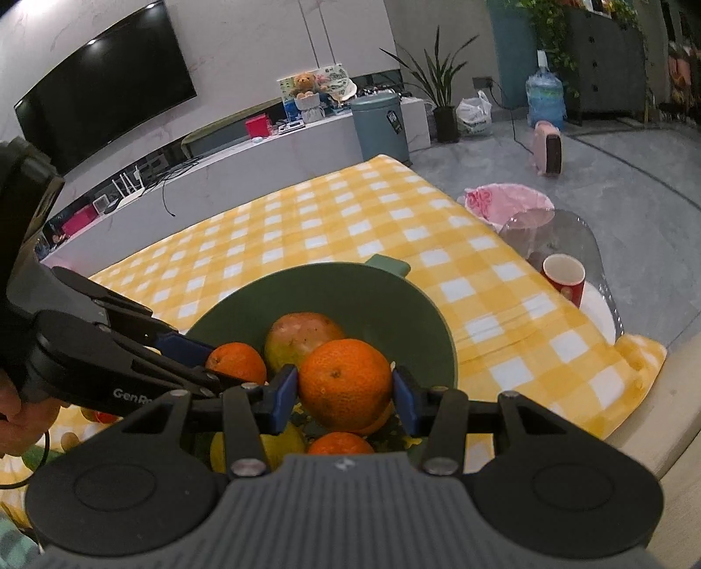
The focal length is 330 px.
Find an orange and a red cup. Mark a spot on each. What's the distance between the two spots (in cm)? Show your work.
Orange: at (344, 378), depth ≈ 12.8 cm
Red cup: at (563, 271), depth ≈ 47.8 cm
Offset across the image ≈ 38.4 cm
Depth offset = 47.8 - 12.8 = 35.0 cm
Total distance = sqrt(offset across the image^2 + depth offset^2) = sqrt(38.4^2 + 35.0^2) = 52.0 cm
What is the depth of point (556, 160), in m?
1.160
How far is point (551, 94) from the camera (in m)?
1.540
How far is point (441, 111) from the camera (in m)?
1.704
